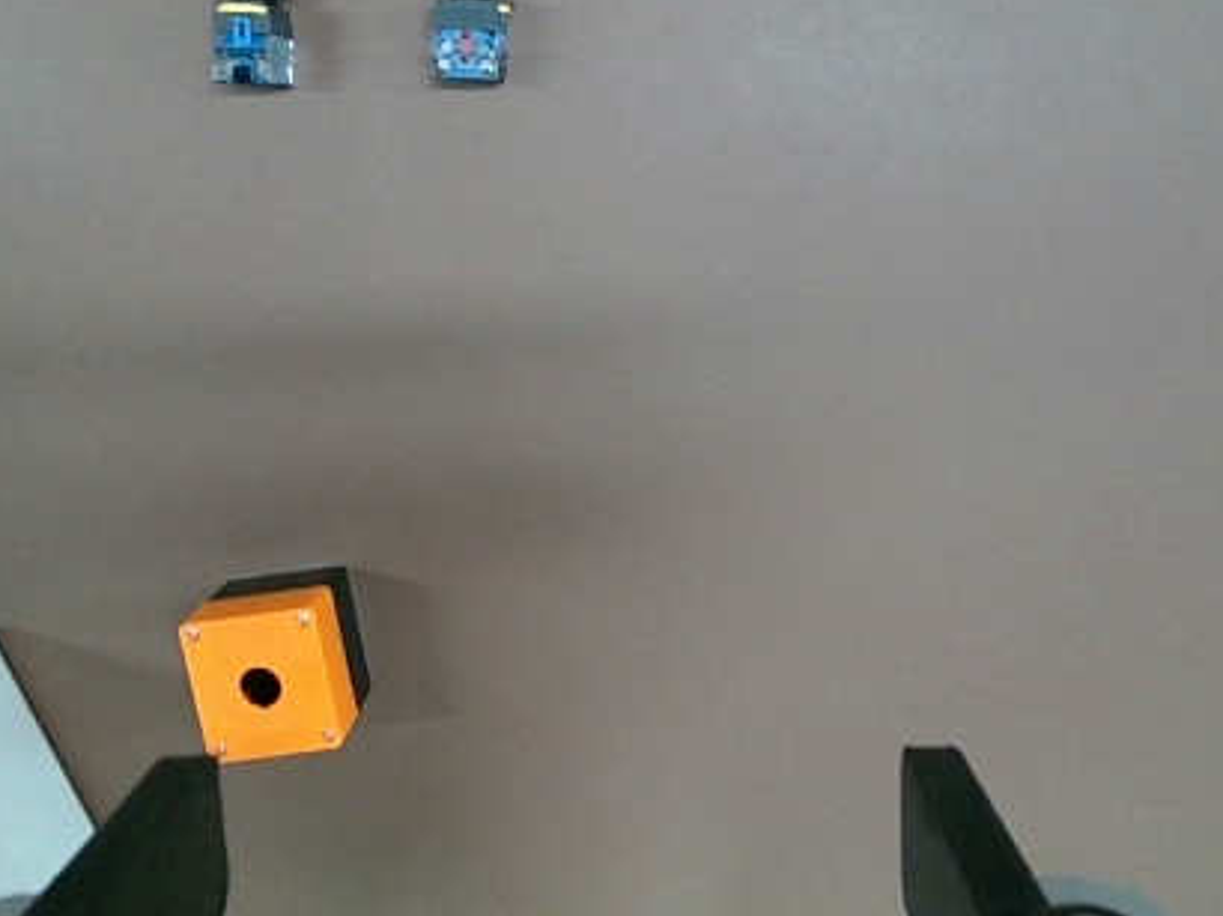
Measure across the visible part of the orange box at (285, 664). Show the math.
True span ≈ 8.8 cm
Opposite edges: (192, 683), (361, 649)
Apparent span = √((361 − 192)² + (683 − 649)²) = 172 px
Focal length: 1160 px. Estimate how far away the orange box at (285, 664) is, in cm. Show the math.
Distance from the camera = focal length × true span / apparent span = 1160 × 8.8 / 172 = 59.3 cm
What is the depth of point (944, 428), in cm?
62.6
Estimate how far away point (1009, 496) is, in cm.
63.2
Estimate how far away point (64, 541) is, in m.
0.650
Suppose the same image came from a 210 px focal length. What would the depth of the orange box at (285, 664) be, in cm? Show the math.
Distance from the camera = focal length × true span / apparent span = 210 × 8.8 / 172 = 10.7 cm
